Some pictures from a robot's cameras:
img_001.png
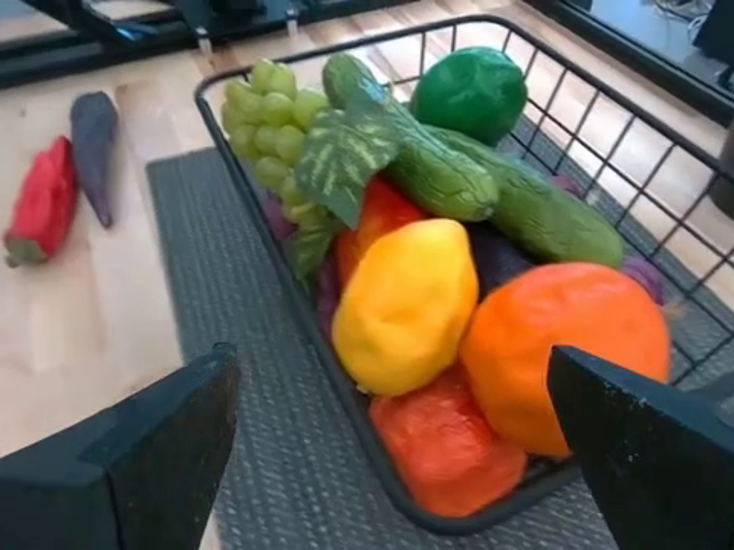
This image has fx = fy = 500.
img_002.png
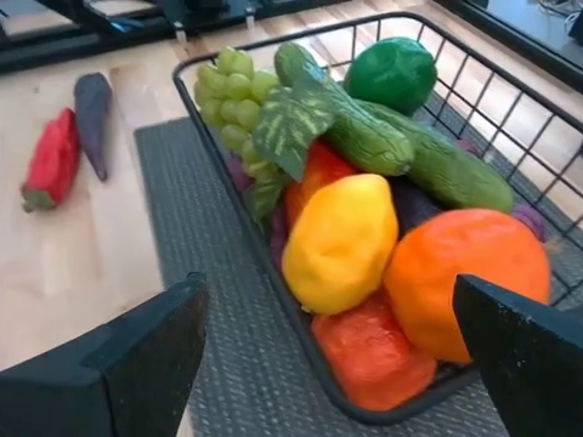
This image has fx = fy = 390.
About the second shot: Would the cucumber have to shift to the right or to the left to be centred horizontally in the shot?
left
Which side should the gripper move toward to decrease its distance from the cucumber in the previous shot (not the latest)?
right
